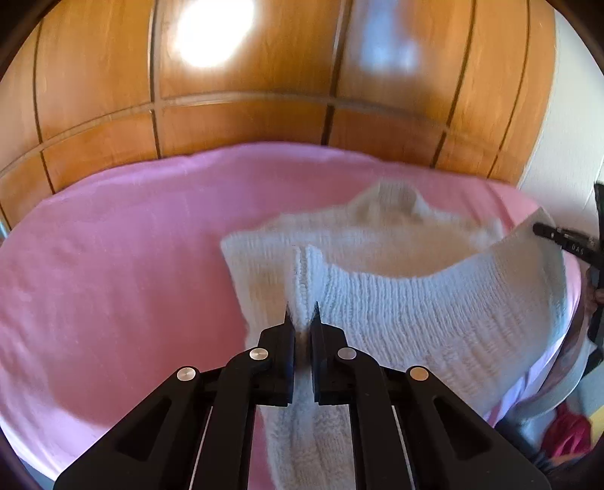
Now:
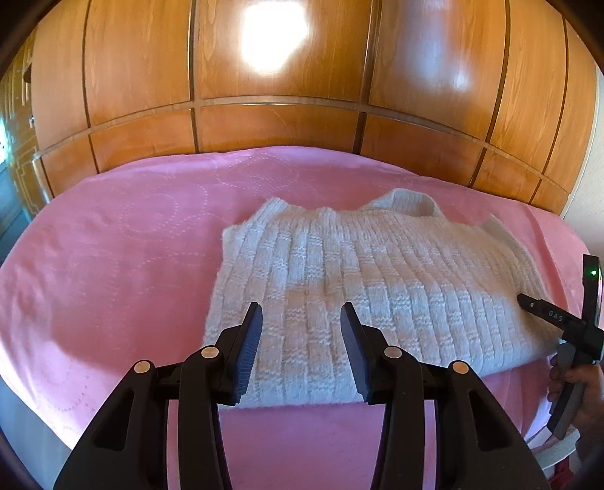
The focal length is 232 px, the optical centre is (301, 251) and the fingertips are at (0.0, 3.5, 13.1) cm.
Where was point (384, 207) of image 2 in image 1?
[370, 202]
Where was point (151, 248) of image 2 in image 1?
[140, 273]
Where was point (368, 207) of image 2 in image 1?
[357, 204]
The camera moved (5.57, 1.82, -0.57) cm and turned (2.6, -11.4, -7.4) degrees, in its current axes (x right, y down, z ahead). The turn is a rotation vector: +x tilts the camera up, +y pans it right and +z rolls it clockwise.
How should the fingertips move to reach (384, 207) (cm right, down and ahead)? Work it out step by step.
Same point in image 1: (370, 202)
Lens distortion: small
Corrected for the turn = (370, 202) rotated by (-2.6, 11.4, 7.4) degrees = (429, 222)
Shift in x = 429 − 384 = 45 px
Pixels from centre = 429 − 301 = 128 px
Depth = (focal length × move right − pixels from centre × move ahead) ÷ shift = (232 × 5.57 − 128 × (-0.57)) ÷ 45 = (1292.24 − (-72.96)) ÷ 45 = 1365.2 ÷ 45 = 30.3 cm
Right of the camera ≈ 11.4 cm
Down from the camera ≈ -6.0 cm
From the fingertips = (right, down, depth) − fingertips = (11.4, -6.0, 30.3) − (0.0, 3.5, 13.1) = (11.4, -9.5, 17.2) cm
Is that point where the fingertips would close? no
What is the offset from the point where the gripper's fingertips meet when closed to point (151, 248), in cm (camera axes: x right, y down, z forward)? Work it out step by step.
Same point in image 1: (140, 273)
Lens distortion: large, but it has little effect on this depth
Corrected for the turn = (140, 273) rotated by (-2.6, 11.4, 7.4) degrees = (198, 265)
Shift in x = 198 − 151 = 47 px
Pixels from centre = 198 − 301 = -103 px
Depth = (focal length × move right − pixels from centre × move ahead) ÷ shift = (232 × 5.57 − (-103) × (-0.57)) ÷ 47 = (1292.24 − 58.71) ÷ 47 = 1233.53 ÷ 47 = 26.2 cm
Right of the camera ≈ -20.0 cm
Down from the camera ≈ -0.3 cm
From the fingertips = (right, down, depth) − fingertips = (-20.0, -0.3, 26.2) − (0.0, 3.5, 13.1) = (-20.0, -3.8, 13.1) cm
Is that point where the fingertips would close? no
